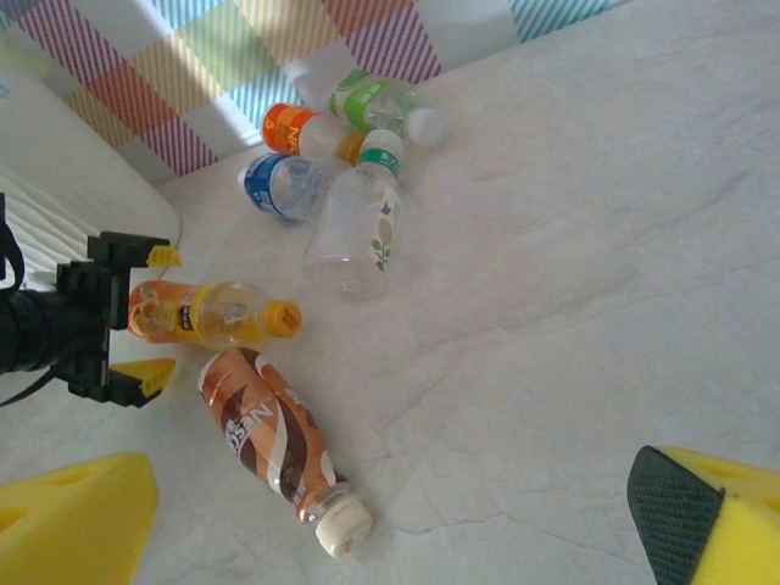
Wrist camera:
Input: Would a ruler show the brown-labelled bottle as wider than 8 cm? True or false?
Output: False.
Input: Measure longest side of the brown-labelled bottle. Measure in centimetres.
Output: 16.3
